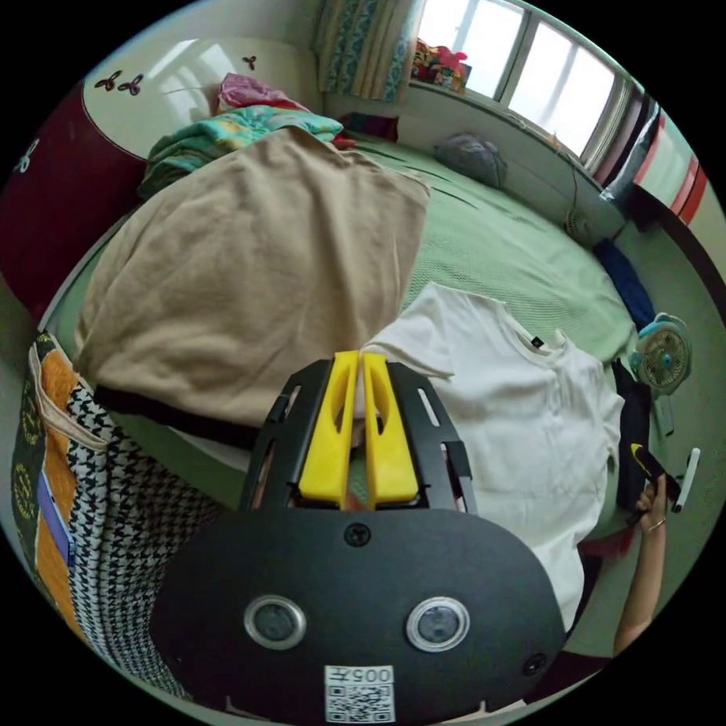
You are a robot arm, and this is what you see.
- Work out whether the point at x=217, y=216 or the point at x=495, y=285 is the more distant one.
= point at x=495, y=285
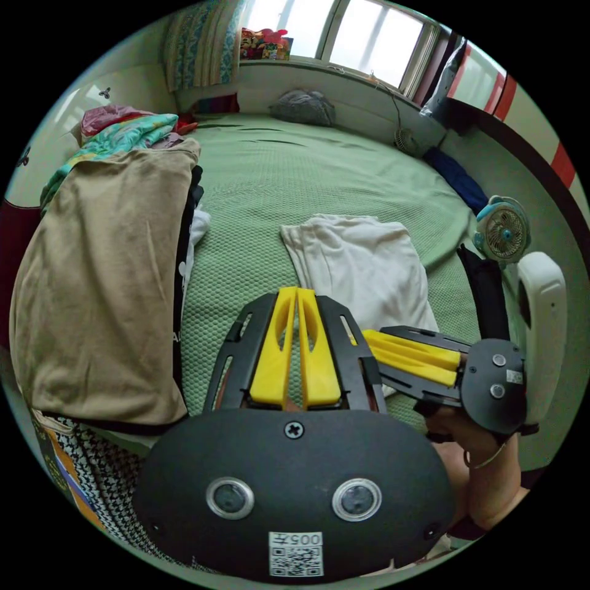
- Work out whether the point at x=364, y=238 or the point at x=158, y=235 is the more distant one.
= point at x=364, y=238
